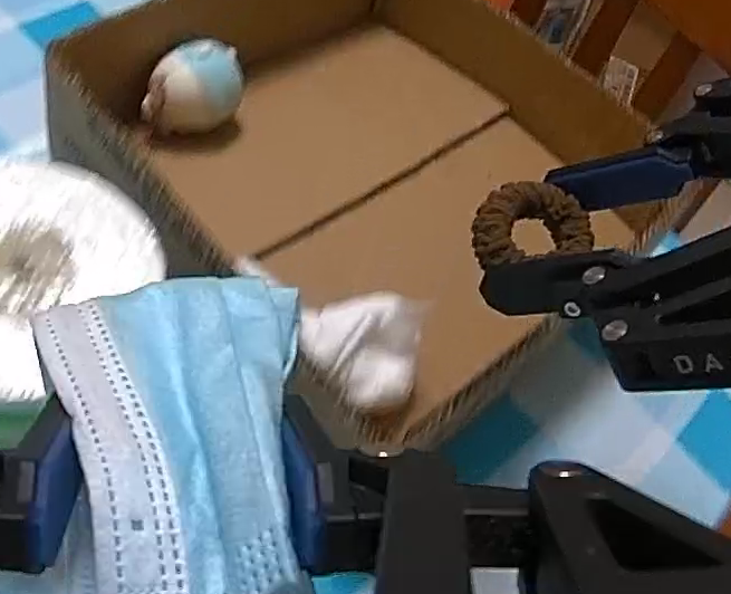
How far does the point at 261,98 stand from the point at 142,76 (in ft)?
0.240

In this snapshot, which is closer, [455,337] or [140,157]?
[140,157]

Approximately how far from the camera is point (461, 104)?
1.604 ft

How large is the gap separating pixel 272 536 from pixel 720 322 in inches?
4.61

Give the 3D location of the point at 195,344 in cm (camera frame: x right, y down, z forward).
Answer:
(-2.7, 0.8, 13.0)

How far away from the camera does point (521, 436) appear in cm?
38.5

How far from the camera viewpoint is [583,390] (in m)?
0.409

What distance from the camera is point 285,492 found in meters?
0.118

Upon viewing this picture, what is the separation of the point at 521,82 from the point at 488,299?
262 mm

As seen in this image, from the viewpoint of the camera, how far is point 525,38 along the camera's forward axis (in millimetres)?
458

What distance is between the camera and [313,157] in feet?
1.433

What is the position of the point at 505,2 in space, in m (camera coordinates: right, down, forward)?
(0.300, -0.581, 1.603)

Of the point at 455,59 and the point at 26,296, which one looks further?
the point at 455,59

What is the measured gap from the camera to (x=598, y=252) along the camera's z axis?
0.232 meters

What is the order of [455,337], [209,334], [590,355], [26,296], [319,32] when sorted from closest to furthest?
[209,334], [26,296], [455,337], [590,355], [319,32]

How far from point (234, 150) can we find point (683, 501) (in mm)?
293

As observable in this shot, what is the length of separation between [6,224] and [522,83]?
1.042 ft

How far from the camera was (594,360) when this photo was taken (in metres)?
0.422

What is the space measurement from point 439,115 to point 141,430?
388 mm

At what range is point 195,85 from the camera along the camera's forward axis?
1.315ft

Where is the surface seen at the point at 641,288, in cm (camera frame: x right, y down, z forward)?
(7.2, -0.1, 21.0)

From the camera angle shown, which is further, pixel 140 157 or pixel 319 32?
pixel 319 32

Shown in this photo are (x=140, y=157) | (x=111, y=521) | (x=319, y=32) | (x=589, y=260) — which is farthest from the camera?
(x=319, y=32)
